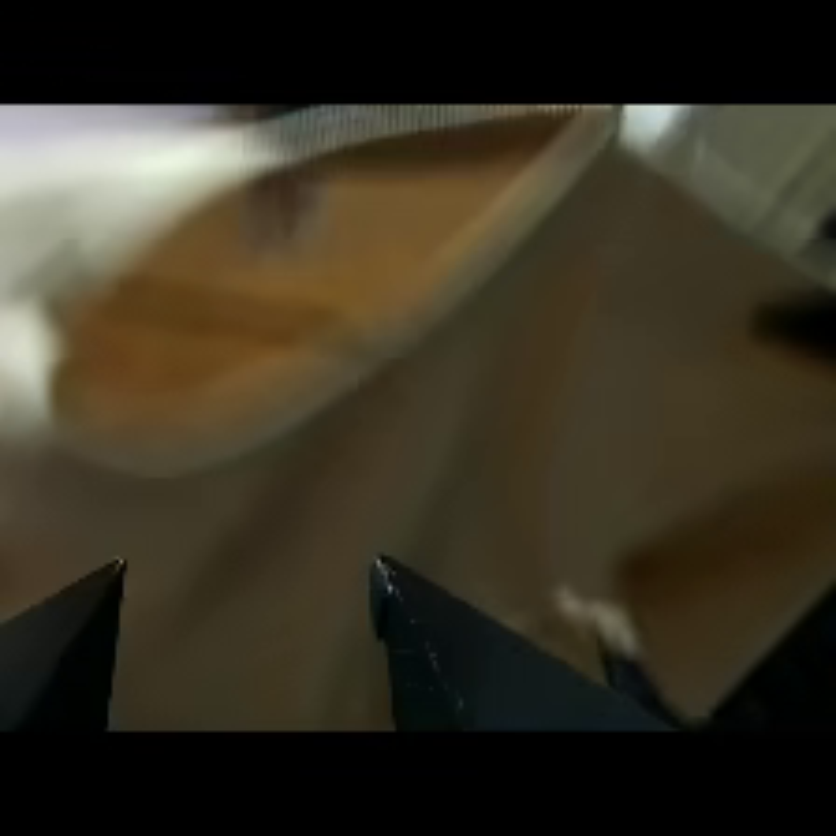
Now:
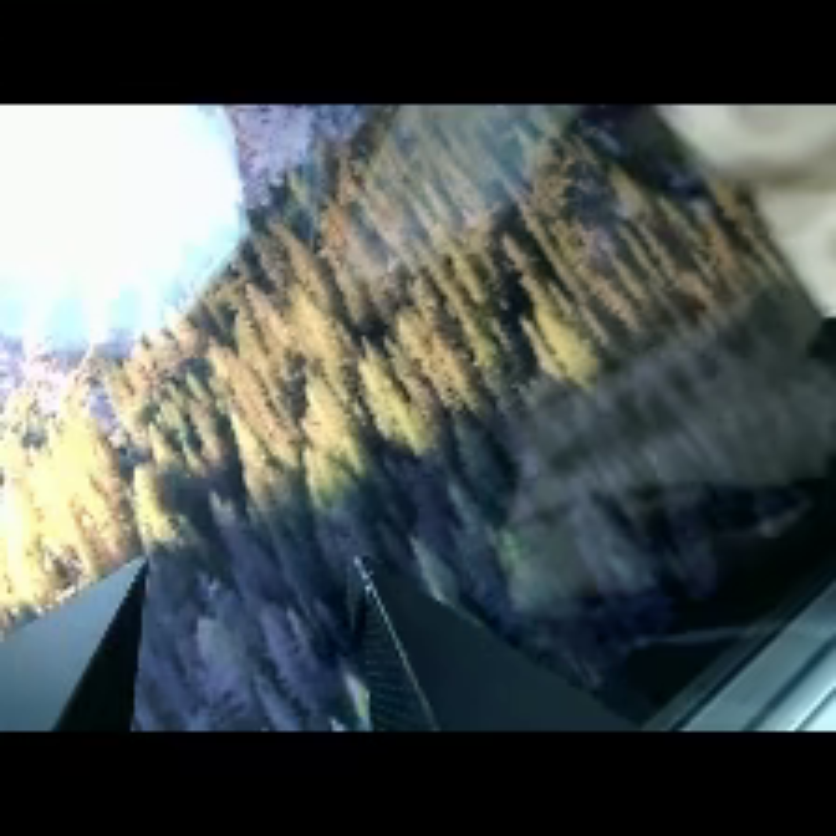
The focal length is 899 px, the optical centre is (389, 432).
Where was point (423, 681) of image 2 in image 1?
on the gripper
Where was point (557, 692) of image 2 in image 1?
on the gripper
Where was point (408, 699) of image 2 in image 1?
on the gripper
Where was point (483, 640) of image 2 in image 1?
on the gripper
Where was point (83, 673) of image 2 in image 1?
on the gripper
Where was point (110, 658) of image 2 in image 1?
on the gripper
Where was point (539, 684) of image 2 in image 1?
on the gripper
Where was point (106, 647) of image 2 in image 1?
on the gripper
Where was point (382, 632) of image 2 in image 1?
on the gripper
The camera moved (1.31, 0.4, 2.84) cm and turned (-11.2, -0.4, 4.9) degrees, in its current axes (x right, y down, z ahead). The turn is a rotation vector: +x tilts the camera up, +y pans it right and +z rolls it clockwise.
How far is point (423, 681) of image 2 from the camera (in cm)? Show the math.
Match in image 1: it moves with the camera, so can't triangulate
Depth by eye ≈ 11.7 cm
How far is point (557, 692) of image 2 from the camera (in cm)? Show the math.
Match in image 1: it moves with the camera, so can't triangulate
Depth by eye ≈ 10.9 cm
